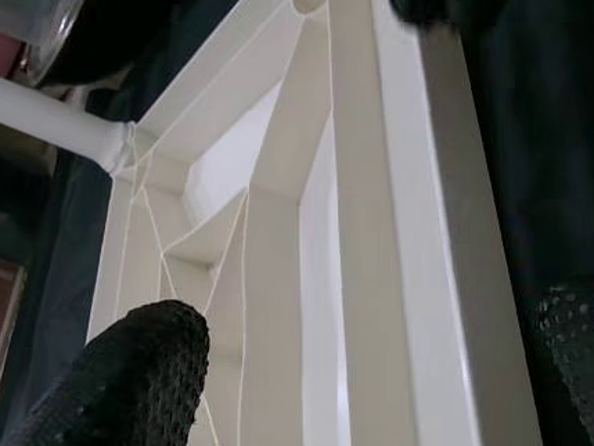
### Looking at this photo, what's the depth of the spot at pixel column 261, row 212?
A: 0.16 m B: 0.28 m
B

### Okay, the spot at pixel column 533, row 194 versus the spot at pixel column 266, row 410: which one's closer to the camera?
A: the spot at pixel column 533, row 194 B: the spot at pixel column 266, row 410
A

### How far does the spot at pixel column 252, row 341 lie from the point of view of this shot?
A: 0.45 m B: 0.25 m C: 0.14 m
B

### Is the spot at pixel column 53, row 421 more in the foreground than the spot at pixel column 273, row 290?
A: No B: Yes
B

